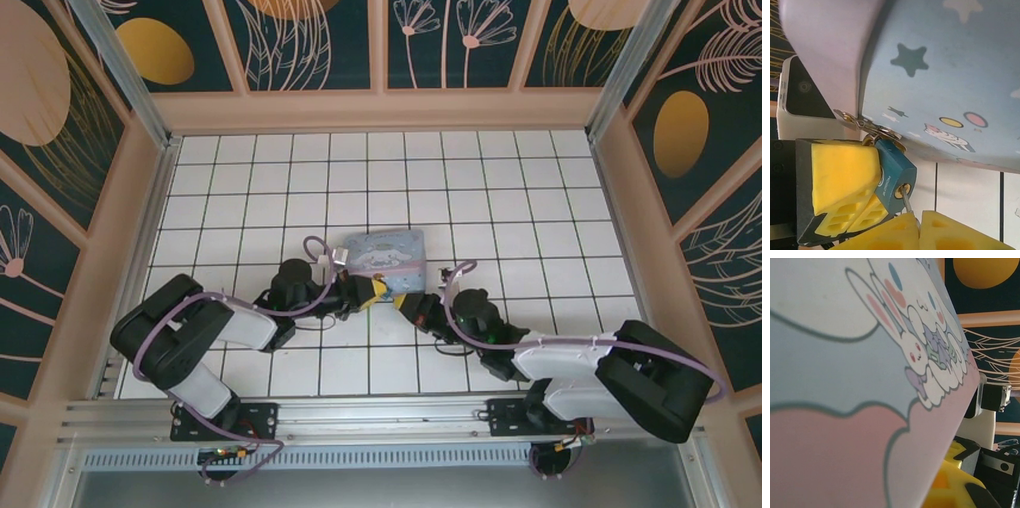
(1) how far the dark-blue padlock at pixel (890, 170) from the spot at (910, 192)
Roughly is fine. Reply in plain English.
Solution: The straight-line distance between the dark-blue padlock at pixel (890, 170) and the spot at (910, 192) is 15 mm.
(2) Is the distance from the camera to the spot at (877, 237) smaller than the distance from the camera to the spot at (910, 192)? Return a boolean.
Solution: true
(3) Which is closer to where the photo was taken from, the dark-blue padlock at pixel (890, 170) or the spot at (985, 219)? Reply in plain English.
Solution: In the depth comparison of the dark-blue padlock at pixel (890, 170) and the spot at (985, 219), the closer one is the dark-blue padlock at pixel (890, 170).
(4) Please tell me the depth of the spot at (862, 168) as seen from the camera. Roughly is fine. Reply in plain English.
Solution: Looking through the camera, the spot at (862, 168) is about 110 mm away.
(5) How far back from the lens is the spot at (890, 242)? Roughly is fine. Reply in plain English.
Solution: From the lens, the spot at (890, 242) is about 70 mm away.
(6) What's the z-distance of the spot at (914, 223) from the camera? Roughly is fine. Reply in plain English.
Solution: The spot at (914, 223) lies at roughly 79 mm from the camera.
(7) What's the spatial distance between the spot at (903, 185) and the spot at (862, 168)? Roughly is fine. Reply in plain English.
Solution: The spot at (903, 185) and the spot at (862, 168) are 20 mm apart.
